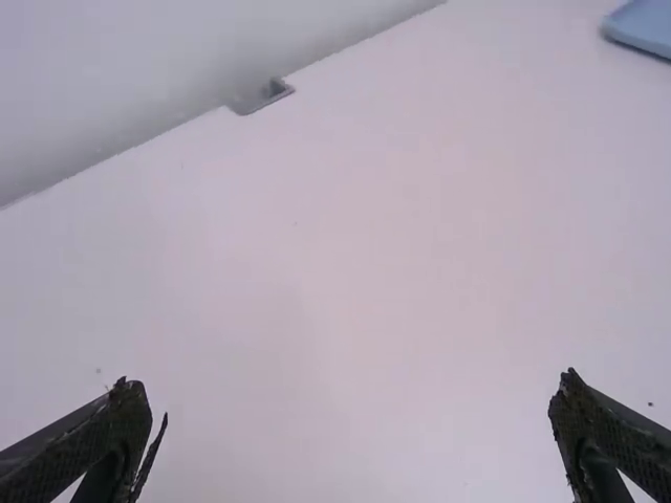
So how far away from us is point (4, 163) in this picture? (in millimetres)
The distance between the lens and point (4, 163) is 320 millimetres.
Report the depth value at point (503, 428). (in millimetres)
In this image, the depth of point (503, 428) is roughly 212 millimetres.
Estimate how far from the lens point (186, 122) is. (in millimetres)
The range from the camera to point (186, 122) is 404 millimetres.
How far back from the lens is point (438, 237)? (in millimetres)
The depth at point (438, 237) is 291 millimetres.
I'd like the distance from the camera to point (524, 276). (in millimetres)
The range from the camera to point (524, 276) is 270 millimetres.
